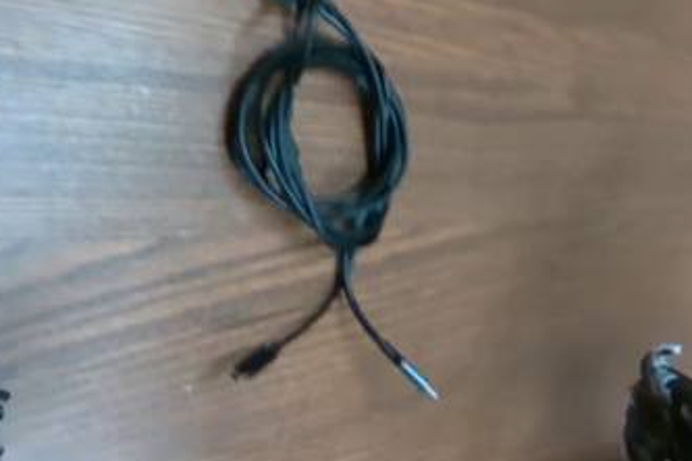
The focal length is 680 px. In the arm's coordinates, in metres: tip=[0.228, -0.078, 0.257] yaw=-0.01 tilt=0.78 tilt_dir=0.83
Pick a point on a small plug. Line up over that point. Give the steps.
Small plug: at (260, 358)
Spot straight below the gripper: (5, 264)
Offset right in the picture ~ 0.138 m
Offset up in the picture ~ -0.057 m
Picture right, in the arm's axes = (cos(yaw), sin(yaw)) = (cos(-0.01), sin(-0.01)) = (1.000, -0.010)
Picture up, in the arm's axes = (-sin(yaw), cos(yaw)) = (0.010, 1.000)
Move = offset right * picture right + offset up * picture up = 0.138 * (1.000, -0.010) + (-0.057) * (0.010, 1.000) = (0.137, -0.058) m
Goal = tip + move = (0.228, -0.078) + (0.137, -0.058) = (0.365, -0.136) m
Distance to move = sqrt(0.137**2 + (-0.058)**2) = 0.149 m
Lined up to begin with (within 0.02 m)? 0.149 >= 0.02, so no
